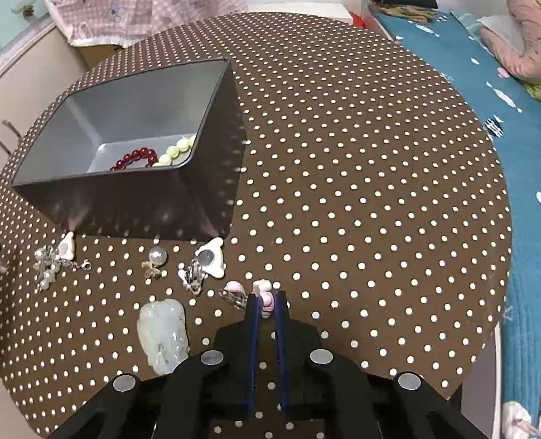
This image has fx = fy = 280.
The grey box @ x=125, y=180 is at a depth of 4.6in.
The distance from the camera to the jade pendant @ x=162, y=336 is 5.2in.
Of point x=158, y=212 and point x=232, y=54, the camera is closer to point x=158, y=212.
